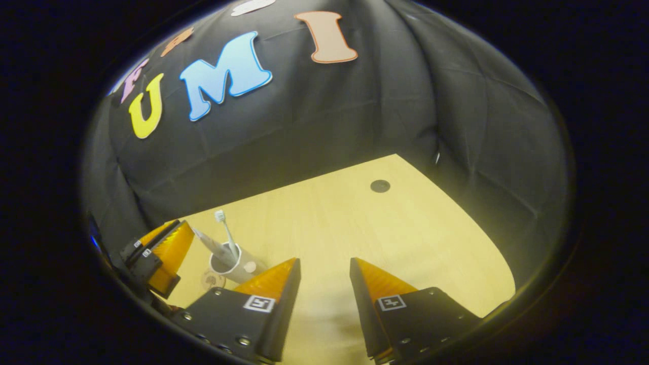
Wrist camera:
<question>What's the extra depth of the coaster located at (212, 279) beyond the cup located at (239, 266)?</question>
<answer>5.7 cm</answer>
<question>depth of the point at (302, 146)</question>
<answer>49.8 cm</answer>
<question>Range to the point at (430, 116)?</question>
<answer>43.8 cm</answer>
